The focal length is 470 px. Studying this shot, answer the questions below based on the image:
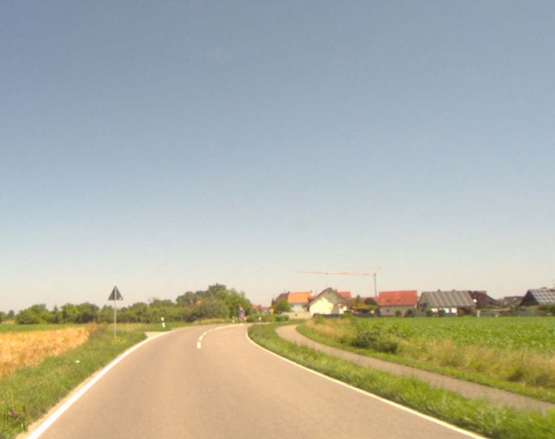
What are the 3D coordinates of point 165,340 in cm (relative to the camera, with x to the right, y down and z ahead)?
(-607, 646, 2455)

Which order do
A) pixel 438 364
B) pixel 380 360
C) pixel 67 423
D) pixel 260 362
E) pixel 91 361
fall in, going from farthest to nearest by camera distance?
pixel 380 360
pixel 438 364
pixel 260 362
pixel 91 361
pixel 67 423

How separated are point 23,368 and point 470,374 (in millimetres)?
12680

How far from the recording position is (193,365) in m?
13.8

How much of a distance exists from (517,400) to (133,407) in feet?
28.4

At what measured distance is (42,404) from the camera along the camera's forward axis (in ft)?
21.5

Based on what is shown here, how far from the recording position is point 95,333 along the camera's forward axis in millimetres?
22093

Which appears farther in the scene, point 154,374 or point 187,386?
point 154,374

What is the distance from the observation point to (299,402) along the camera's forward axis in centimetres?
880

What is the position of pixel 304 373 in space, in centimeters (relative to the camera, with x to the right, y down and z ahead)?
(72, 433, 1341)

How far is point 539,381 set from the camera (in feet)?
42.1

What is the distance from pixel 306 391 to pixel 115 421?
485cm

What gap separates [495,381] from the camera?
1352 cm

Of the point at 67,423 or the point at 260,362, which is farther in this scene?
the point at 260,362

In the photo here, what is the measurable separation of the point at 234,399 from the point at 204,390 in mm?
1106

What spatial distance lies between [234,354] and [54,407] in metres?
12.0

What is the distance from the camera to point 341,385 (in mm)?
11208

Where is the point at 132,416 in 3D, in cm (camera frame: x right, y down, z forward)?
(-227, 308, 681)

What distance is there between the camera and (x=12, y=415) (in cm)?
564

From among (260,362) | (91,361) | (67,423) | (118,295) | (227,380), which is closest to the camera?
(67,423)

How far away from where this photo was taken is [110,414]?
6.83 m

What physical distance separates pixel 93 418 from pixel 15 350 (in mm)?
9405
